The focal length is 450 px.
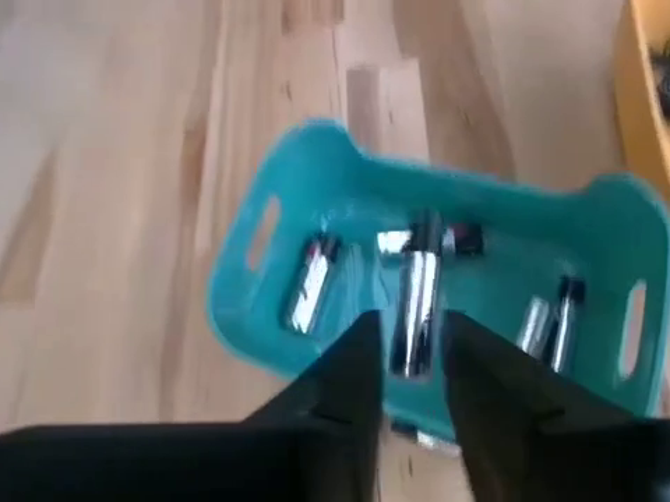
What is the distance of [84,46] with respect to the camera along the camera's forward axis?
1.126ft

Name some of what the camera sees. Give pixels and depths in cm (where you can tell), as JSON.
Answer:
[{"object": "teal bin", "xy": [338, 183], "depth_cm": 22.1}, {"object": "silvery battery", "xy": [413, 304]}]

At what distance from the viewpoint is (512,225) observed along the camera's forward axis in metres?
0.200

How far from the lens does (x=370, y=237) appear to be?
225 mm

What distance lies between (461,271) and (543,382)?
0.149 m

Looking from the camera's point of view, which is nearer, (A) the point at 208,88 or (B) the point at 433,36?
(B) the point at 433,36

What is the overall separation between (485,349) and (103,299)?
0.233 metres

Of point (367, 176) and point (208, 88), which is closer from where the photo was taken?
point (367, 176)

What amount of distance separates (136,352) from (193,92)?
0.166 meters

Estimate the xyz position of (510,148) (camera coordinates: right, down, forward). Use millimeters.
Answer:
(93, -55, 233)

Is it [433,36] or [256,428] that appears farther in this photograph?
[433,36]

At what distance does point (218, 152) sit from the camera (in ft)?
0.907

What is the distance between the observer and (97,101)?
1.042 feet

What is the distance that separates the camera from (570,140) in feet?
0.744

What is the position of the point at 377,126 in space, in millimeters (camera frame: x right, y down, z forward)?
(25, -71, 258)

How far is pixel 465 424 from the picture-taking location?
0.273ft

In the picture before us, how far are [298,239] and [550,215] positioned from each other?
11.5cm

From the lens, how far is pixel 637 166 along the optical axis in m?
0.188
